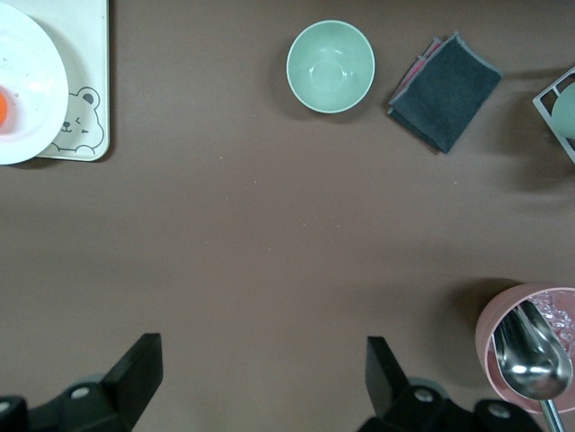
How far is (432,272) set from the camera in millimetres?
573

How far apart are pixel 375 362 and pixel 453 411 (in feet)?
0.104

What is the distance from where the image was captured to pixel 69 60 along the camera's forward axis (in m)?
0.524

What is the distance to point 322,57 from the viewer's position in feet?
1.657

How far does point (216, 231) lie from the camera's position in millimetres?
567

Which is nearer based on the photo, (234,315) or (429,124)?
(429,124)

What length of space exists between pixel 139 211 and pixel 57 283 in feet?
0.639

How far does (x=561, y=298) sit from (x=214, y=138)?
1.990 feet

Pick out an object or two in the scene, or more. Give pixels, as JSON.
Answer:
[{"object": "orange", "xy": [3, 110]}]

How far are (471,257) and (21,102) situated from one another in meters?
0.755

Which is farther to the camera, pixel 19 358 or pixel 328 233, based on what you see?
pixel 19 358

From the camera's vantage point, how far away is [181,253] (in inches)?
22.60

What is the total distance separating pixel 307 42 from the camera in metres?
0.484

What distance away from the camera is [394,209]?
0.557 m

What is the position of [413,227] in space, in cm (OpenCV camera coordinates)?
(20.0, 1.6, 56.1)

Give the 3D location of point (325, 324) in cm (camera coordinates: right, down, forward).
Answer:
(6.1, 18.2, 59.1)

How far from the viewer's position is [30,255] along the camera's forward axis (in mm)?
575
